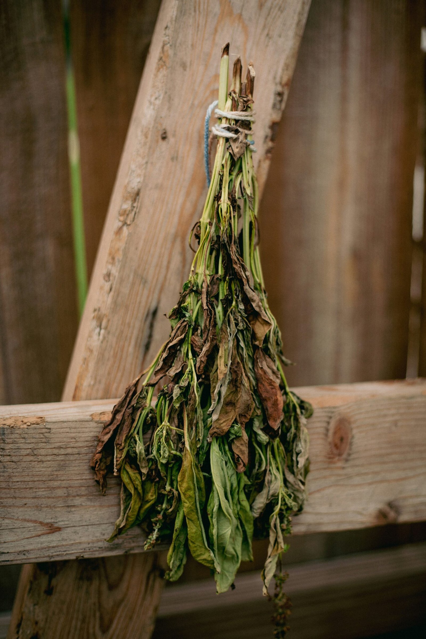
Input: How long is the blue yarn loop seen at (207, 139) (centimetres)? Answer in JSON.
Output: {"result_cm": 5.2}
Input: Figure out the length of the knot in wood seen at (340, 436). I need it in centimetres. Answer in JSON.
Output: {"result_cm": 3.2}
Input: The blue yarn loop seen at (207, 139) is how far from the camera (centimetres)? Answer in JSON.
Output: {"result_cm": 28.2}
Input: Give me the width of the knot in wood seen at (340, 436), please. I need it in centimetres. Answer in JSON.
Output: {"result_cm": 1.7}
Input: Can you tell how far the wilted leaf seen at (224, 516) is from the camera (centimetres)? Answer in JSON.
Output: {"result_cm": 25.6}
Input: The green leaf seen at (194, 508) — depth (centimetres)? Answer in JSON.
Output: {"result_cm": 25.3}
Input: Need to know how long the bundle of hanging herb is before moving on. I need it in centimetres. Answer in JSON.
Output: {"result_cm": 31.0}
